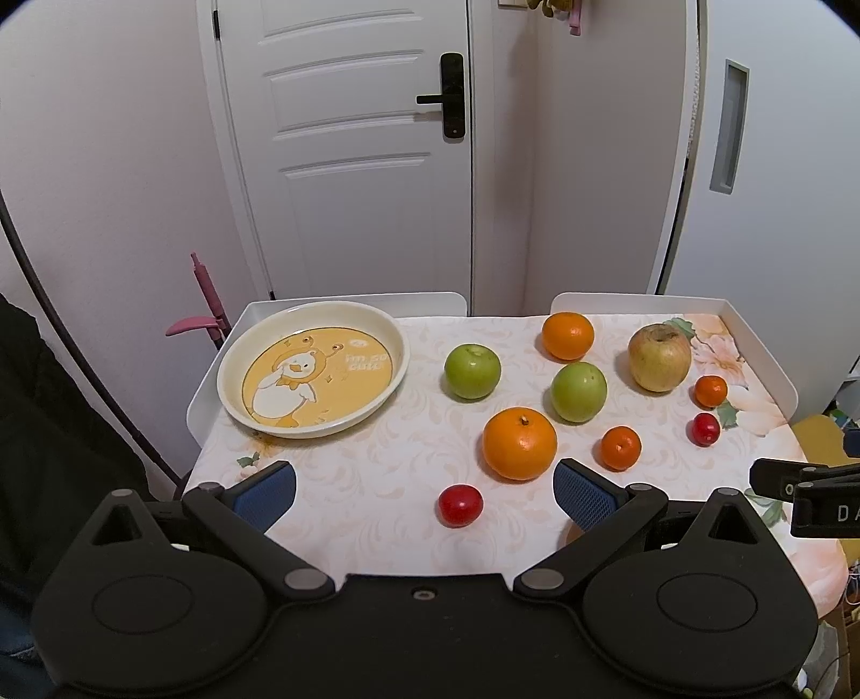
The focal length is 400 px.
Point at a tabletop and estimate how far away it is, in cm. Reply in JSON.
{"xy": [364, 484], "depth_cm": 31.8}
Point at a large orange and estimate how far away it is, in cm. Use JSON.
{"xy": [520, 444], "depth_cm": 29.0}
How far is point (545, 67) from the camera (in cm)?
80.1
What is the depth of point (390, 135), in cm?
106.5
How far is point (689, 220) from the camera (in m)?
0.443
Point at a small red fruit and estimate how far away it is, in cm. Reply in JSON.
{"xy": [461, 504], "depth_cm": 27.6}
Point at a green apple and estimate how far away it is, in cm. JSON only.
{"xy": [472, 370], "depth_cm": 35.8}
